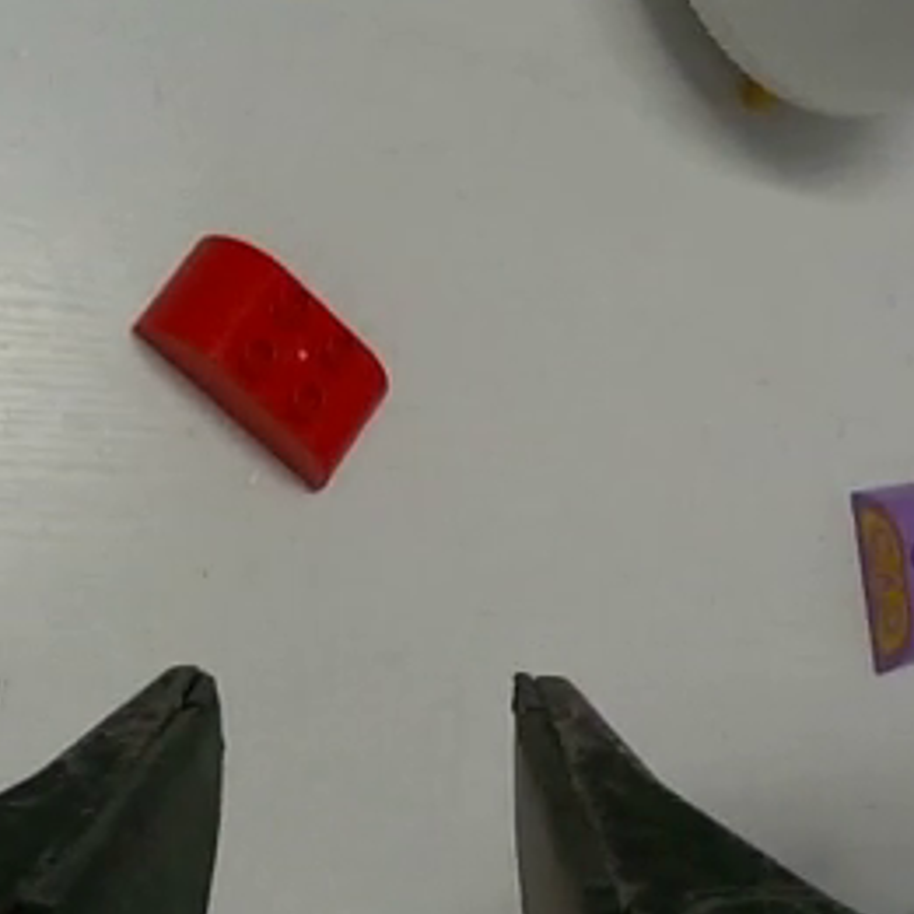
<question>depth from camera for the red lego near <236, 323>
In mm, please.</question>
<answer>I'd estimate 329 millimeters.</answer>
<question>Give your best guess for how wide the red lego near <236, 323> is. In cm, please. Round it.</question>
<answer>About 4 centimeters across.</answer>
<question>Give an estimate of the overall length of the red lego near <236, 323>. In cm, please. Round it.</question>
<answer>It's 6 centimeters long.</answer>
